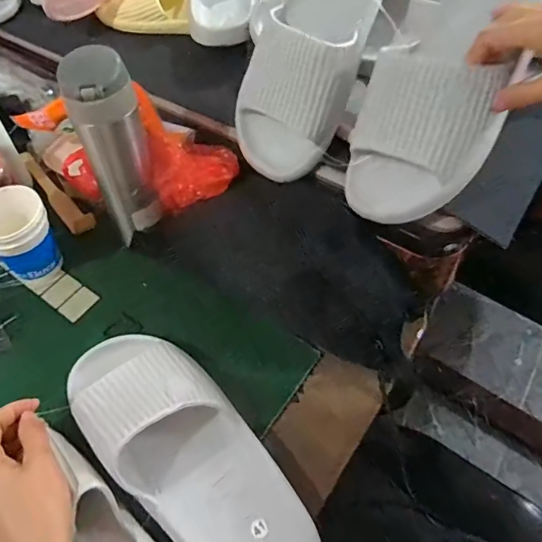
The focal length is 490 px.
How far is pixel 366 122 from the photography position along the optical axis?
0.45m

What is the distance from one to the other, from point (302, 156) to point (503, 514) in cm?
52.0

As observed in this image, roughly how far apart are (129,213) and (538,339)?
43.72 inches

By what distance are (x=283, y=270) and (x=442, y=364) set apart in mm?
823

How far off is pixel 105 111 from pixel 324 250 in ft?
0.83

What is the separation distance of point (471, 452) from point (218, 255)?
875 millimetres

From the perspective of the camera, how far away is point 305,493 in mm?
435

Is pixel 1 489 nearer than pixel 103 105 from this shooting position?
Yes

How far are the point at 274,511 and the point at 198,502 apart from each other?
0.199ft

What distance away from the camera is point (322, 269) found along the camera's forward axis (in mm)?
505

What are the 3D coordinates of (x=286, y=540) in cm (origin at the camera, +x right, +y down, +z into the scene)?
(1.1, 20.3, 40.1)

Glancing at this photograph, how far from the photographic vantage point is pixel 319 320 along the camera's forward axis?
1.648 ft

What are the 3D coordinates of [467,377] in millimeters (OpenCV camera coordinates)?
(459, 240, 1211)

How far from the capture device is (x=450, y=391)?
1195 millimetres

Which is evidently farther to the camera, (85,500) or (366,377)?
(366,377)

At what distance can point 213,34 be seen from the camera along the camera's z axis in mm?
604

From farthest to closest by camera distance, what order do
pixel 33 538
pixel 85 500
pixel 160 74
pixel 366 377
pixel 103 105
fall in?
1. pixel 160 74
2. pixel 366 377
3. pixel 103 105
4. pixel 85 500
5. pixel 33 538

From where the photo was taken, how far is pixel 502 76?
405 mm

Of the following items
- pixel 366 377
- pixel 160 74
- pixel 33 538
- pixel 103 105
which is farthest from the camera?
pixel 160 74

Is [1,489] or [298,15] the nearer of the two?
[1,489]

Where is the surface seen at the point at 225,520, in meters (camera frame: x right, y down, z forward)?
(-0.037, 0.192, 0.407)

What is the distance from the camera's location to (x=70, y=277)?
0.57 meters

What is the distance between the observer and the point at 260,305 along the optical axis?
0.52m
